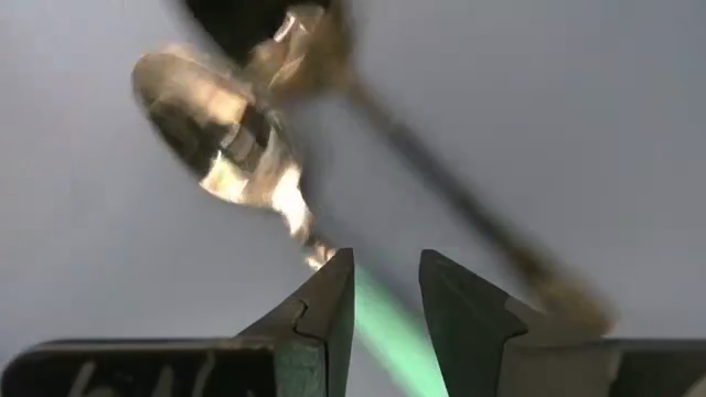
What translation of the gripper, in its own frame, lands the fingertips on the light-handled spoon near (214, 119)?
left 58 millimetres, up 41 millimetres and forward 25 millimetres
